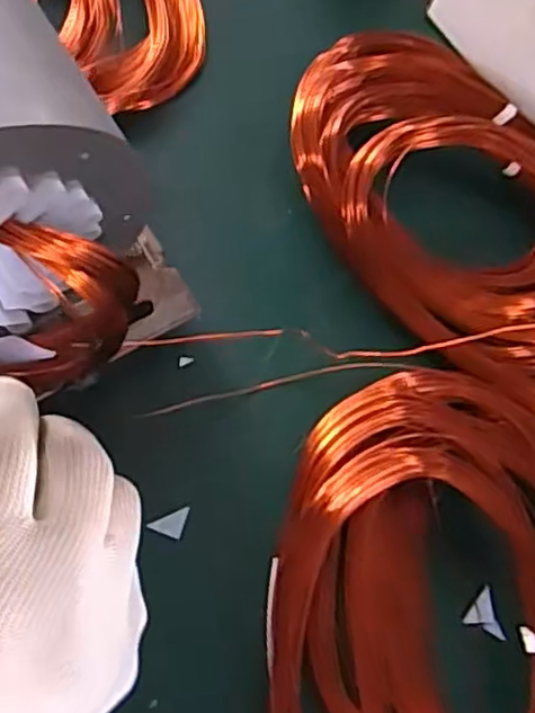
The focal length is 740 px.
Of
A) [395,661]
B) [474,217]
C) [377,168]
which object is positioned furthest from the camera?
[474,217]

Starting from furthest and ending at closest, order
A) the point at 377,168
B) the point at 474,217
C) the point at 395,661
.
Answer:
the point at 474,217, the point at 377,168, the point at 395,661

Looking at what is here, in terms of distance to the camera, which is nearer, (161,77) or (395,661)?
(395,661)

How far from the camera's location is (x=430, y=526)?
1.147 ft

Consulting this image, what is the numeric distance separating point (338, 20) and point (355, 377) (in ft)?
0.719

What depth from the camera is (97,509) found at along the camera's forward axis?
0.699 feet

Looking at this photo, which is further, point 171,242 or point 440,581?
point 171,242

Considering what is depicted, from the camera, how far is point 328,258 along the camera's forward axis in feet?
1.272

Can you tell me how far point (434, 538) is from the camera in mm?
349

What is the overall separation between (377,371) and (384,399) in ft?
0.063

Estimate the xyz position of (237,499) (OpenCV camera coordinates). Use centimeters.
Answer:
(-1.6, 6.0, 33.4)

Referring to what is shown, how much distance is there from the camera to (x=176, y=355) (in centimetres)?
34.9

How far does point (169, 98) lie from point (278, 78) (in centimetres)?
6.2

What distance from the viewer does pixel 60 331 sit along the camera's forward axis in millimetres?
255

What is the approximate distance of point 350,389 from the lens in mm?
357

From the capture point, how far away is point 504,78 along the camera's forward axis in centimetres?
43.8

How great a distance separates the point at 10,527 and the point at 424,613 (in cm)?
20.3

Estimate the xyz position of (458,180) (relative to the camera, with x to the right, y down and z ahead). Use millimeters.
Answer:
(101, -98, 423)

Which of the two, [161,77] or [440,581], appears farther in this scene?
[161,77]

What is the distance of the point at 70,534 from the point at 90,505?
0.010m

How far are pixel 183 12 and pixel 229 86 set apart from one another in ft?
0.175

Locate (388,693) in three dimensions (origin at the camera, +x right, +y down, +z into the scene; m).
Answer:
(0.043, 0.129, 0.322)

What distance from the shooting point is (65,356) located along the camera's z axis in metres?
0.260
